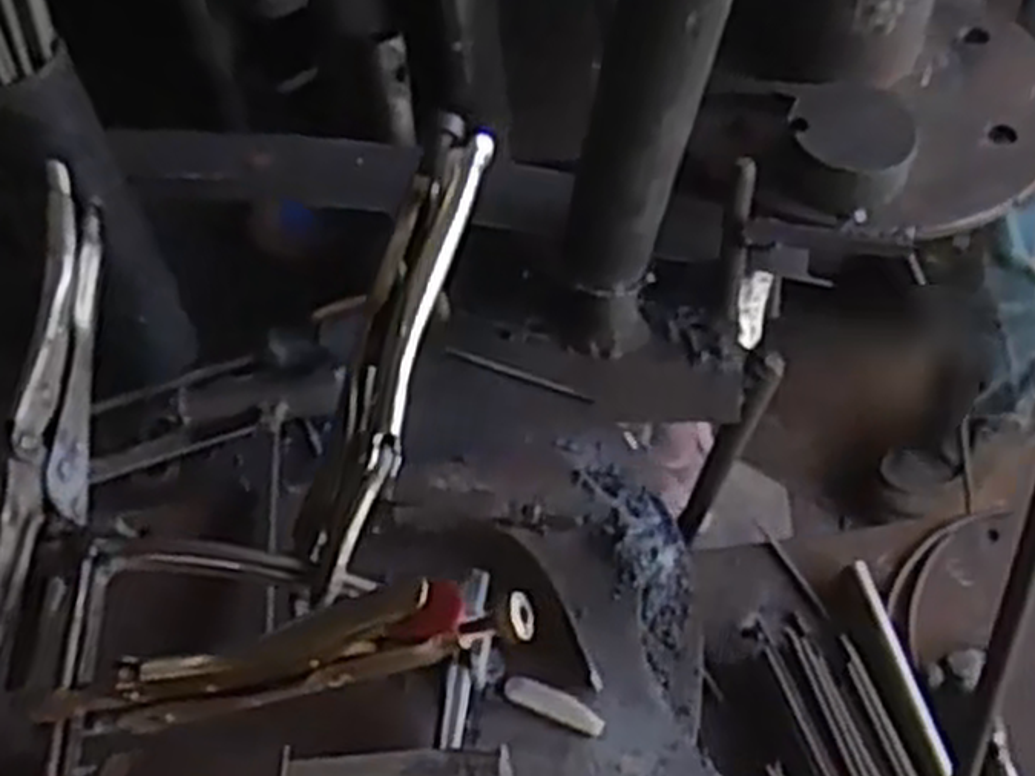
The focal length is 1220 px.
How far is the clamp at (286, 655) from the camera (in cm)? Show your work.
Edges: (37, 715), (529, 595)
Real size: about 16.9 cm
Size in pixels = sqrt((529 - 37)^2 + (715 - 595)^2) = 506 px
Distance from the camera = focal length * real size / size in pixels = 1220 * 16.9 / 506 = 40.7 cm
